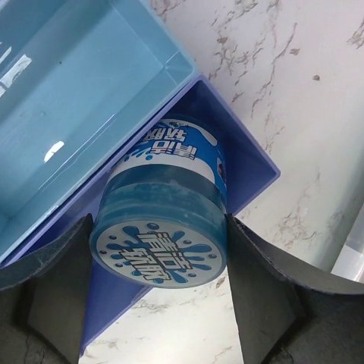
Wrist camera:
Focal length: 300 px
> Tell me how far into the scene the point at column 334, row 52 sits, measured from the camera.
Around 0.224 metres.
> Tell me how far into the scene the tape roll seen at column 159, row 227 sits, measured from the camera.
Around 0.118 metres.
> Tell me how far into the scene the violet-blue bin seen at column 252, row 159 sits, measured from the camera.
Around 0.175 metres.
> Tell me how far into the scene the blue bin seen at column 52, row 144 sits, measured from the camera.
Around 0.199 metres.
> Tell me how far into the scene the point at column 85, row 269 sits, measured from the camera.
Around 0.121 metres.
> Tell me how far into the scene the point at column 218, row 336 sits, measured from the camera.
Around 0.307 metres.
